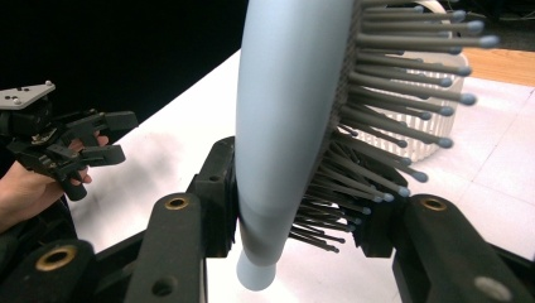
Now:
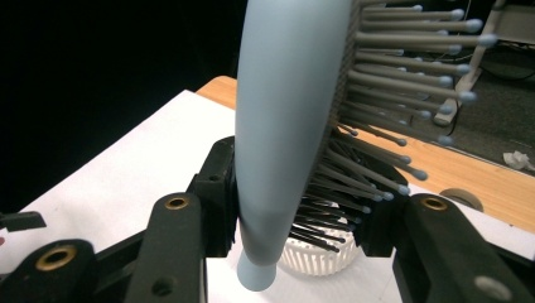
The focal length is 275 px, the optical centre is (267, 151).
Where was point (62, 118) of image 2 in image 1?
[142, 91]
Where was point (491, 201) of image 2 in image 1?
out of view
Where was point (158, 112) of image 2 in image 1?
[229, 60]
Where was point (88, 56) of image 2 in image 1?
[163, 34]
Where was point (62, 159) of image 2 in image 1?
hidden
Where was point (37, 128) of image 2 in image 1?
[123, 99]
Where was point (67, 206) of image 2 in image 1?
[156, 133]
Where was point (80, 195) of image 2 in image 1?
[165, 124]
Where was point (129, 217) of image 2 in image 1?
[209, 136]
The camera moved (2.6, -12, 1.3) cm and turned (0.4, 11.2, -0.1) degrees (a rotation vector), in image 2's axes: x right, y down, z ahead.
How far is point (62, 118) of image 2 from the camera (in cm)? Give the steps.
Match in image 1: (142, 91)
Lens distortion: small
With the camera's turn undone = (142, 91) rotated by (-0.4, -11.2, 0.1) degrees = (70, 86)
Parallax in y = 86 − 118 = -32 px
Pixels from centre = 86 − 151 = -65 px
Depth = (focal length × move down − pixels from centre × move ahead) / parallax = (275 × (-12) − (-65) × 1.3) / (-32) = (-3300 − (-84.5)) / (-32) = -3215.5 / (-32) = 100.5 cm
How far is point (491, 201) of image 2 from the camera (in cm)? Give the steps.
Match in image 1: out of view, so can't triangulate
Depth by eye ≈ 33.9 cm
